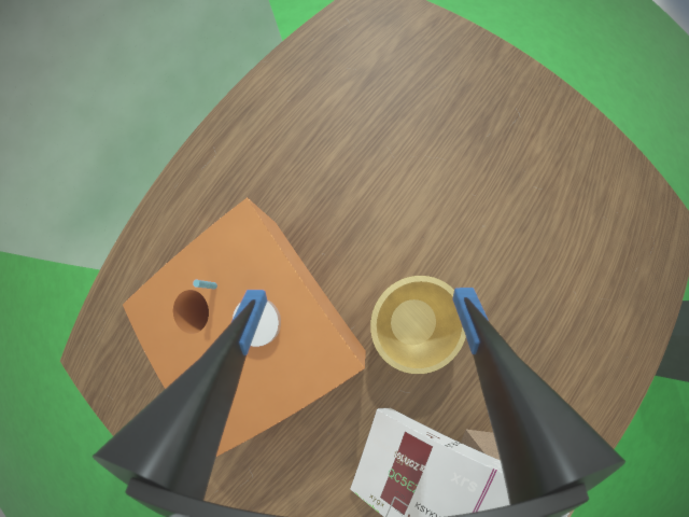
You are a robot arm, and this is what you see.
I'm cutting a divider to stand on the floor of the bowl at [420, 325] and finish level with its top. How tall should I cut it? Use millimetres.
37 millimetres
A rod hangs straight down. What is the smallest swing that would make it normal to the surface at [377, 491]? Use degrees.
47°
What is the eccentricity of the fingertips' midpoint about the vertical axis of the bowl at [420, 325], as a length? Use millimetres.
51 millimetres
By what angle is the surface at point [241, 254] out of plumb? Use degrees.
90°
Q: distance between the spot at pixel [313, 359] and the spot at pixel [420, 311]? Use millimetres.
119 millimetres
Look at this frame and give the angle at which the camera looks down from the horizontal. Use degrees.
81°
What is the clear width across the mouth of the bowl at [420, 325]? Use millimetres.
71 millimetres
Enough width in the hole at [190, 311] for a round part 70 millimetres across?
No
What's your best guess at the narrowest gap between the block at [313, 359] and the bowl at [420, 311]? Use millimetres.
11 millimetres
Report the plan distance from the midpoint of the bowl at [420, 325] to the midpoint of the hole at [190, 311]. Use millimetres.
177 millimetres
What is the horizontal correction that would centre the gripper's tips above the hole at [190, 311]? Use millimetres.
131 millimetres
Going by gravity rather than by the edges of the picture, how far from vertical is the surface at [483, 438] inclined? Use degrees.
0°
